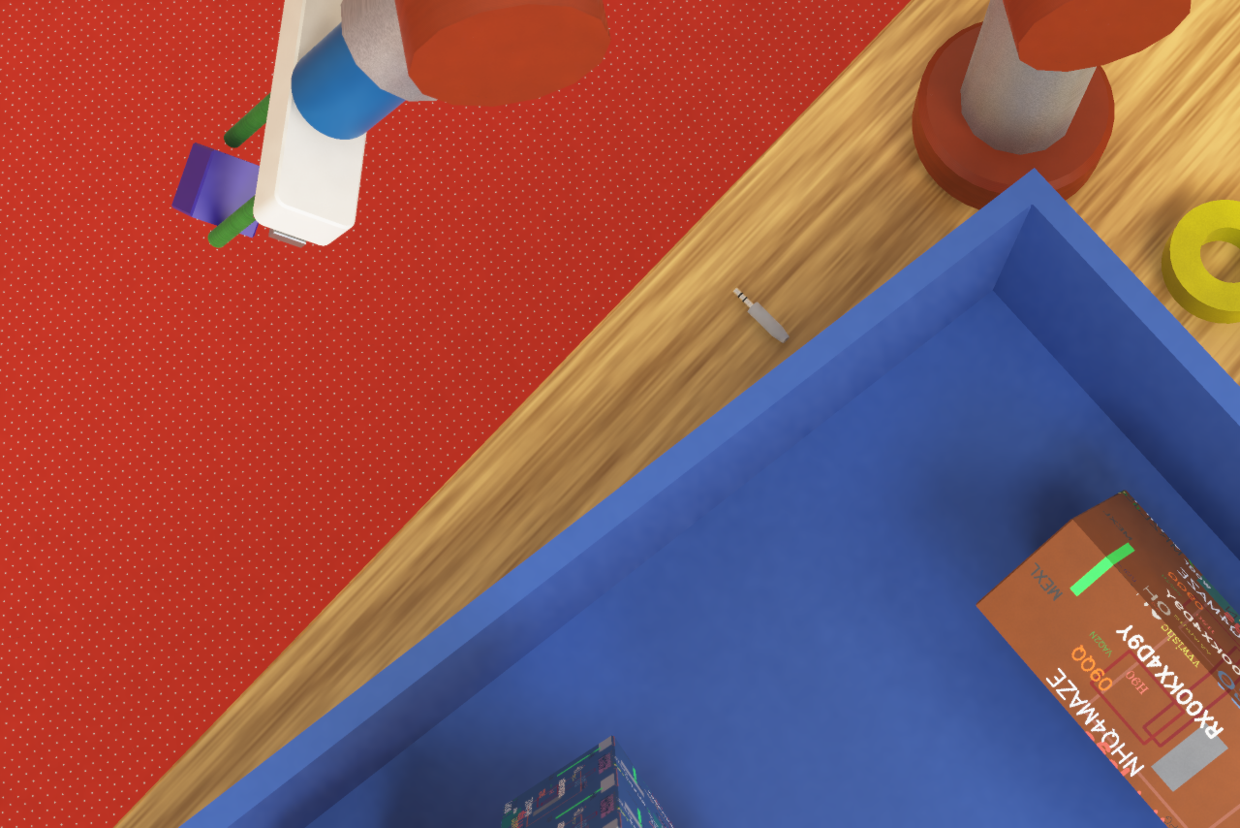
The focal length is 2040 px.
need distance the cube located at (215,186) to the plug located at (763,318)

approximately 29.9 centimetres

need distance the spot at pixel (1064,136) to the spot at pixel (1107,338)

approximately 13.6 centimetres

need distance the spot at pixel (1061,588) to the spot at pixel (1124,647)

approximately 3.9 centimetres

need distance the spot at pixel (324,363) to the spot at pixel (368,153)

approximately 23.6 centimetres

